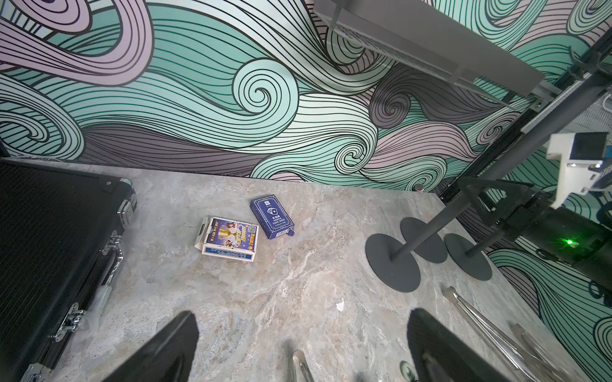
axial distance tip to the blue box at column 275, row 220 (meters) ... 0.319
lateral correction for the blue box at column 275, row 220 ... left
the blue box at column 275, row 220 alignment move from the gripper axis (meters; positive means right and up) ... (-0.057, -0.163)
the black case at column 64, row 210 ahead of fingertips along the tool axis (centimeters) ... 19.2
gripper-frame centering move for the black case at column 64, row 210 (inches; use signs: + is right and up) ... (-12.9, -2.4)
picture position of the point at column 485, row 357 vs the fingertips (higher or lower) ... lower
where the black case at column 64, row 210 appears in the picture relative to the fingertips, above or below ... above
